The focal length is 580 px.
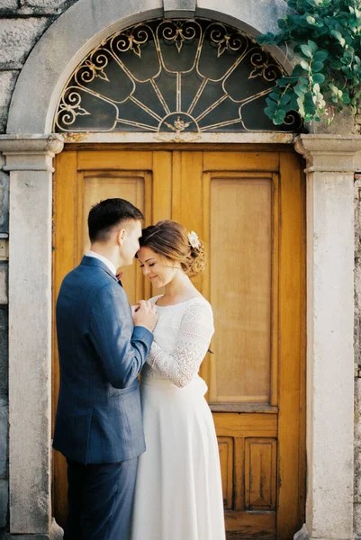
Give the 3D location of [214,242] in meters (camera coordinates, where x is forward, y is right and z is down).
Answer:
(4.25, 0.25, -0.20)

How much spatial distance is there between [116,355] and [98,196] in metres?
1.87

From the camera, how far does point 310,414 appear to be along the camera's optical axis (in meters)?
4.03

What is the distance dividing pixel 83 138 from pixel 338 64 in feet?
5.88

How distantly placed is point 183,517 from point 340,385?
4.91 feet

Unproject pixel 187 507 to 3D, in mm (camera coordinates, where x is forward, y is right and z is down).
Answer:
(3051, 38, 1247)

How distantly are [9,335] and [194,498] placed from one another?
1.71 metres

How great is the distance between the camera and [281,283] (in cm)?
420

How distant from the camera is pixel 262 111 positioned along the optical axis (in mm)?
4184

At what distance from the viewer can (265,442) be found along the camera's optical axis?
4215 mm

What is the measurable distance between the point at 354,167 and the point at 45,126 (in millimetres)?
2129

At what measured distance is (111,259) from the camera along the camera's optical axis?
2.96 metres

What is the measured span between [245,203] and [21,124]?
65.9 inches

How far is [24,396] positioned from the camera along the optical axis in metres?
3.97

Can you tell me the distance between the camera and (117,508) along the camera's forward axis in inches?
112

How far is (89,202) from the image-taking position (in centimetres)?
427

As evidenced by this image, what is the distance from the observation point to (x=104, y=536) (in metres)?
2.81

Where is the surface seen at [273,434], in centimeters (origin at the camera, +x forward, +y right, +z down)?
(420, 67, 119)
